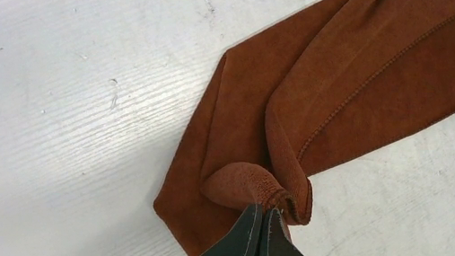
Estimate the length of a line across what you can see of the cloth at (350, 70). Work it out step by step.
True span: about 15.0 cm
Opposite edges: (308, 8), (397, 139)
Span in pixels = sqrt((397 - 308)^2 + (139 - 8)^2) = 158 px
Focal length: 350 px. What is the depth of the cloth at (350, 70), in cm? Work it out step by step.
Depth = focal length * true span / span in pixels = 350 * 15.0 / 158 = 33.2 cm
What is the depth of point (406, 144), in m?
0.360
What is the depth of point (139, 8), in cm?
26.7
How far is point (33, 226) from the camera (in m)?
0.255
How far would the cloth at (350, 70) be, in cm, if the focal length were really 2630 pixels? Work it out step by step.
Depth = focal length * true span / span in pixels = 2630 * 15.0 / 158 = 249.7 cm
